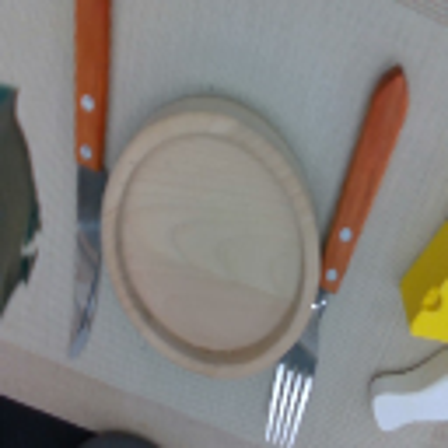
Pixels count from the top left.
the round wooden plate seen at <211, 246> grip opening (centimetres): 12
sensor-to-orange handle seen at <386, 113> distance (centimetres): 21
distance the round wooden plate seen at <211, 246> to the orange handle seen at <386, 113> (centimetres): 11
